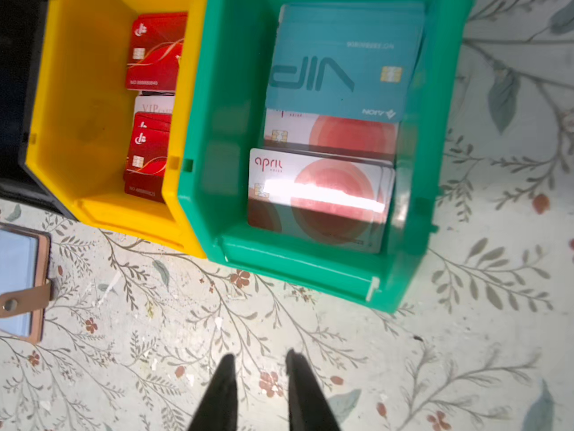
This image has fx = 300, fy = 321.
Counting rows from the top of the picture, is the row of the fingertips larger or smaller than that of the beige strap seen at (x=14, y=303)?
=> larger
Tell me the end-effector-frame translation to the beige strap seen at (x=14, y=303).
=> left: 22.7 cm, down: 10.7 cm, forward: 13.7 cm
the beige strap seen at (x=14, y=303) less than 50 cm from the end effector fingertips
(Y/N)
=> Y
